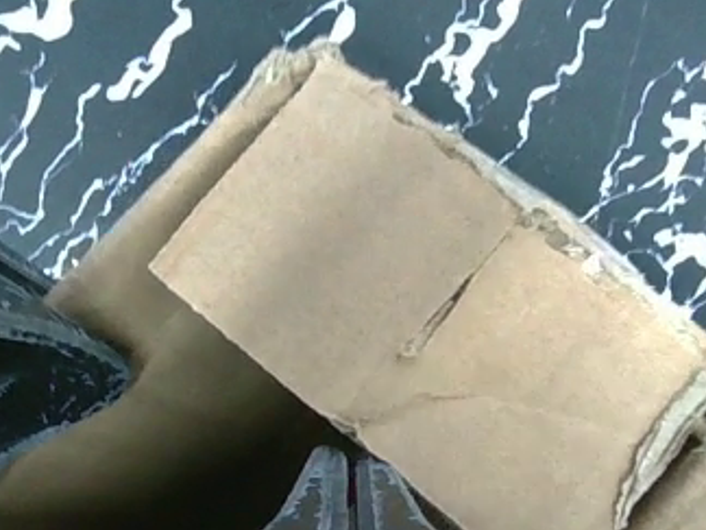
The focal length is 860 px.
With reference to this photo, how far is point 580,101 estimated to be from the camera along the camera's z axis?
38.4 centimetres

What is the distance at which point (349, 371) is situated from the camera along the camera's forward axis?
0.141m

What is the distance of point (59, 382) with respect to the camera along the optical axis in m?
0.155

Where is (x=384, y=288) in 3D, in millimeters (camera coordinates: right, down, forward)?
(5, 4, 144)

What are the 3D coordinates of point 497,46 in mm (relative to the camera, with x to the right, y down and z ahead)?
(64, -96, 390)

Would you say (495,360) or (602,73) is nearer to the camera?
(495,360)

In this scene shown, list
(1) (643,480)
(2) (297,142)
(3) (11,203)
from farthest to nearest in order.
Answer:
(3) (11,203) → (2) (297,142) → (1) (643,480)

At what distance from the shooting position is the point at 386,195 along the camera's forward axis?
0.149 m

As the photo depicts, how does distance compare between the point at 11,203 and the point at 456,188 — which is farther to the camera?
the point at 11,203

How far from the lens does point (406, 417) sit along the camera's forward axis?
13.8 centimetres

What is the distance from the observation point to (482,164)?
150 mm

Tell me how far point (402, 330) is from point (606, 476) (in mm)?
40

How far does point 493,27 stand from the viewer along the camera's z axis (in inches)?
15.45

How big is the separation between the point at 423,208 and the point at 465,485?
4.7 cm

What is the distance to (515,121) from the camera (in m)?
0.384

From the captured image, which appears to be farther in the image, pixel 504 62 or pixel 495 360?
pixel 504 62

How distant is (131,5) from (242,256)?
0.286 metres

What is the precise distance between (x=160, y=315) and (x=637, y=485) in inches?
3.91

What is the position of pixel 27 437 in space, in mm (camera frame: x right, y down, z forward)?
(-60, 32, 156)

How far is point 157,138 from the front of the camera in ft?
1.269

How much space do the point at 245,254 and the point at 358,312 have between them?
2.3 centimetres

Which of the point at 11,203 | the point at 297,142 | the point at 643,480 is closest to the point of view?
the point at 643,480
